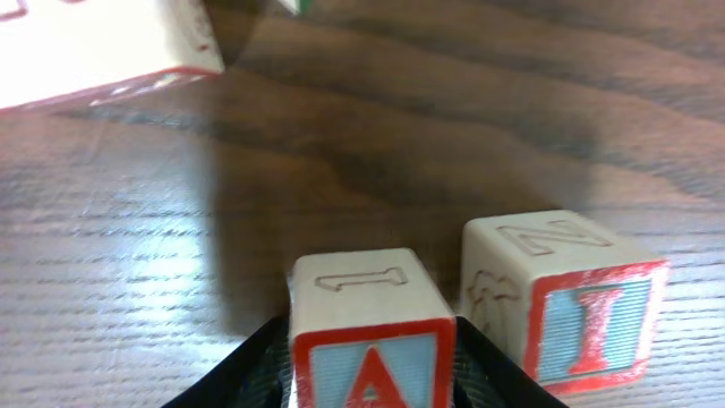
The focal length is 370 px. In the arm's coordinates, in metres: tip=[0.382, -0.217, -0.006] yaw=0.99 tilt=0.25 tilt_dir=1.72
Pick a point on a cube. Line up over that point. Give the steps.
Cube: at (94, 51)
Going straight down, the gripper lands at: (361, 334)
Error right in the image ≈ -0.037 m
Error up in the image ≈ 0.064 m
Image right, in the arm's axes = (cos(yaw), sin(yaw)) = (cos(0.99), sin(0.99)) = (0.549, 0.836)
Image up, in the arm's axes = (-sin(yaw), cos(yaw)) = (-0.836, 0.549)
Move = error right × image right + error up × image up = -0.037 × (0.549, 0.836) + 0.064 × (-0.836, 0.549) = (-0.074, 0.004) m
New position = tip + move = (0.382, -0.217) + (-0.074, 0.004) = (0.308, -0.213) m
Distance to move = √((-0.074)² + 0.004²) = 0.074 m
Already lined up (within 0.02 m)? 0.074 ≥ 0.02, so no
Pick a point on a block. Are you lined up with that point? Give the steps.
Block: at (562, 281)
Going straight down, the gripper lands at: (361, 334)
Error right in the image ≈ 0.034 m
Error up in the image ≈ 0.027 m
Image right, in the arm's axes = (cos(yaw), sin(yaw)) = (cos(0.99), sin(0.99)) = (0.549, 0.836)
Image up, in the arm's axes = (-sin(yaw), cos(yaw)) = (-0.836, 0.549)
Move = error right × image right + error up × image up = 0.034 × (0.549, 0.836) + 0.027 × (-0.836, 0.549) = (-0.004, 0.043) m
New position = tip + move = (0.382, -0.217) + (-0.004, 0.043) = (0.378, -0.174) m
Distance to move = √((-0.004)² + 0.043²) = 0.043 m
Lined up (within 0.02 m)? 0.043 ≥ 0.02, so no
